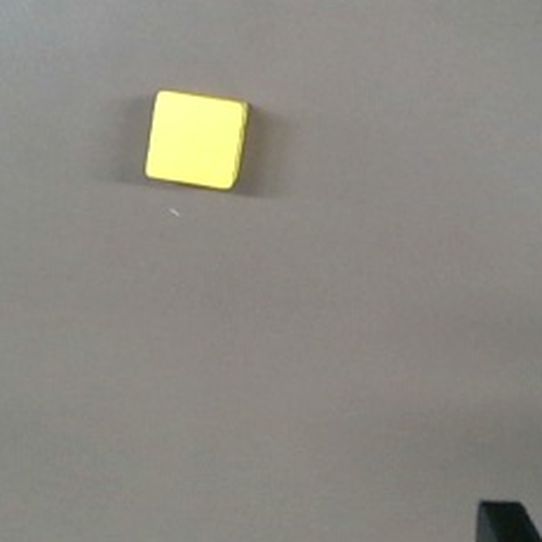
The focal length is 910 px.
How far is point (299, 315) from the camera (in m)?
0.574
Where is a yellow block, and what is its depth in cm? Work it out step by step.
Position in the image: (195, 141)
Endpoints: (150, 132), (243, 147)
Size in pixels = sqrt((243 - 150)^2 + (147 - 132)^2) = 94 px
Actual size: about 5.3 cm
Distance = focal length * actual size / size in pixels = 910 * 5.3 / 94 = 51.3 cm
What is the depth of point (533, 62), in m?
0.553
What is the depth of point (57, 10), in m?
0.556
